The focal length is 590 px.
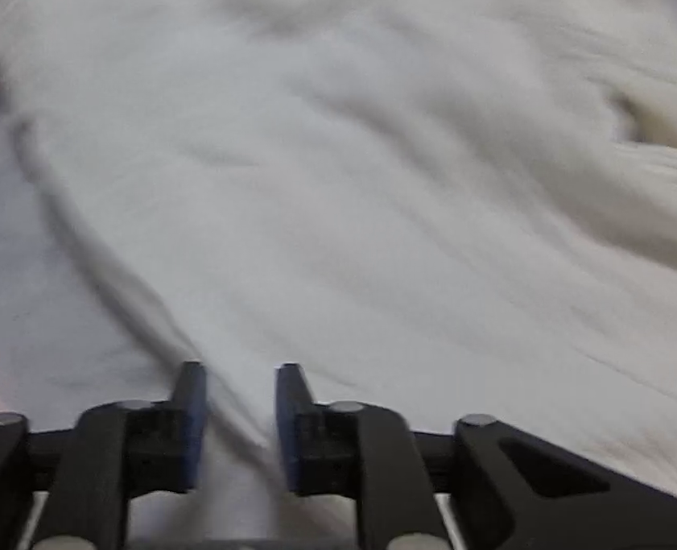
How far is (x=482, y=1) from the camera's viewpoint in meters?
0.275

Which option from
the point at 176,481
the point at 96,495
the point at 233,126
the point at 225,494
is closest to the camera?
the point at 96,495

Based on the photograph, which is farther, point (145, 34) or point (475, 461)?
point (145, 34)

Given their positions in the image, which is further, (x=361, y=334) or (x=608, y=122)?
(x=608, y=122)

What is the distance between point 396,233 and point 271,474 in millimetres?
97

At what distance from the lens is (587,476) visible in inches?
3.08

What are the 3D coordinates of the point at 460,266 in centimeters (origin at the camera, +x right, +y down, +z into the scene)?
(4.4, -0.3, 21.3)

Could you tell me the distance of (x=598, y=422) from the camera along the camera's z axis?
190 millimetres

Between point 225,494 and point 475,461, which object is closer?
point 475,461

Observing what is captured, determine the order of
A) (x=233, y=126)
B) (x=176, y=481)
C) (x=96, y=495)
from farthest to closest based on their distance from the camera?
(x=233, y=126) → (x=176, y=481) → (x=96, y=495)

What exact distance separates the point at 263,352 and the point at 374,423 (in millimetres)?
95

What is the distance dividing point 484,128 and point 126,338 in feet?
0.532

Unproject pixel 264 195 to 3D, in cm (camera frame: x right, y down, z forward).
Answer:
(-2.7, -2.9, 21.7)

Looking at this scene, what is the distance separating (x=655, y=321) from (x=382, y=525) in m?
0.199

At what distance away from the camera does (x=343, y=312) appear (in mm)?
197

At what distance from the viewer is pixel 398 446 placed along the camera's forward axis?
89mm

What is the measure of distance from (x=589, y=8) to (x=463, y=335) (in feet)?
0.692

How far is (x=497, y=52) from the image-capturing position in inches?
10.14

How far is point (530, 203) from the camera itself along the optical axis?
232mm

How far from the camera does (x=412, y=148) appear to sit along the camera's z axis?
0.238 metres

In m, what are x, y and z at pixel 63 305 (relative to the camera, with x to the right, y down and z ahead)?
(-0.101, 0.012, 0.207)

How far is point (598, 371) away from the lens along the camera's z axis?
0.198m

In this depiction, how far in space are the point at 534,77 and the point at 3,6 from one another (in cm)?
25.9
